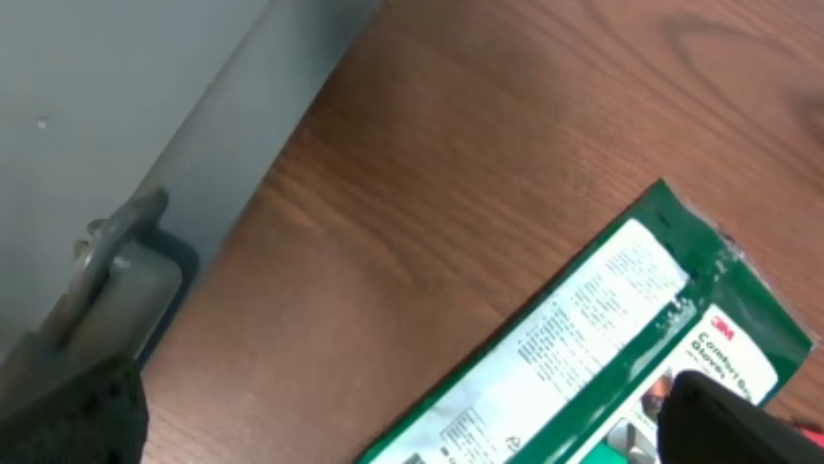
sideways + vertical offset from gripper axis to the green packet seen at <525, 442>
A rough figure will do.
Slide 7 centimetres to the right and 22 centimetres down.

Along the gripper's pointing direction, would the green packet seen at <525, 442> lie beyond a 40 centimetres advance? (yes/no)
no

